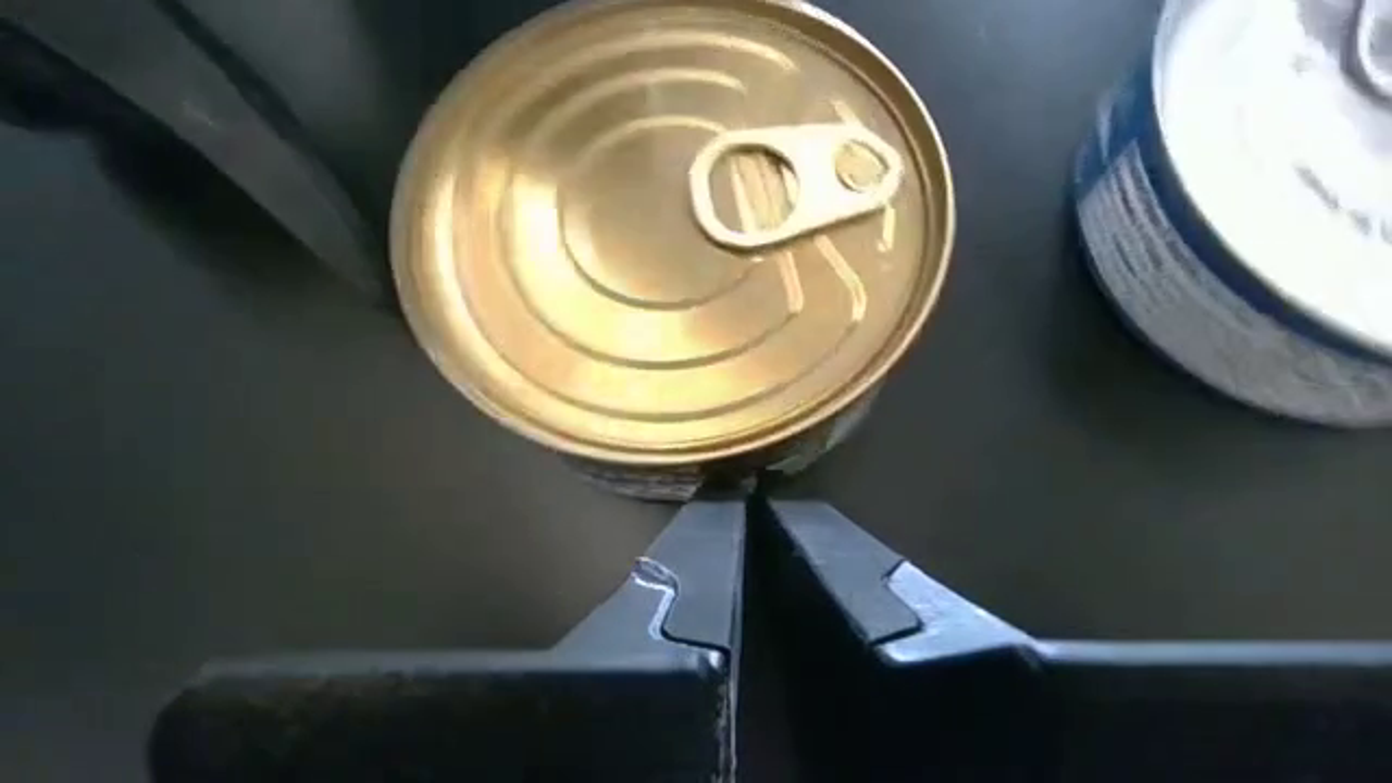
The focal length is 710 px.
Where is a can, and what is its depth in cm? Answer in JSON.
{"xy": [675, 344], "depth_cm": 10.7}
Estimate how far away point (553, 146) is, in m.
0.116
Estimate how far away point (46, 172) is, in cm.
16.6
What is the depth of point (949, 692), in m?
0.048
